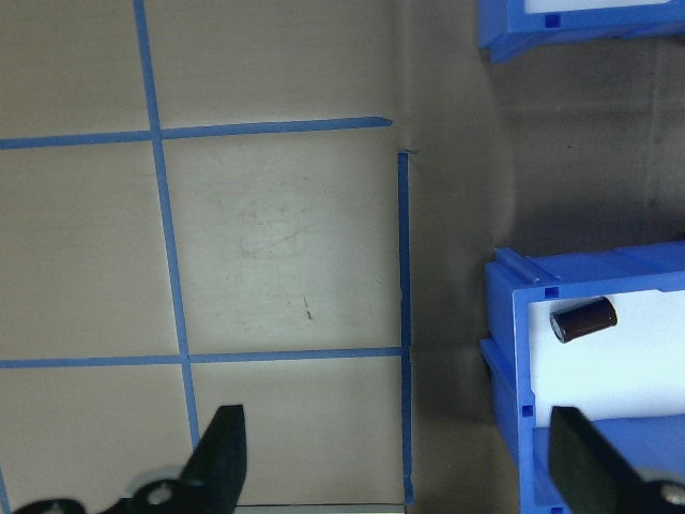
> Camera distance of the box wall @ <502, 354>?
46.5 centimeters
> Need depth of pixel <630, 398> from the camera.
50.2 centimeters
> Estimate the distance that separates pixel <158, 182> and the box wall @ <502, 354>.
37.4 centimeters
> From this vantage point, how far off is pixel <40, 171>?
49.6 centimeters
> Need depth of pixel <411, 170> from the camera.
48.4 centimeters
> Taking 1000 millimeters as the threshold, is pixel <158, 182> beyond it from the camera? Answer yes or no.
no
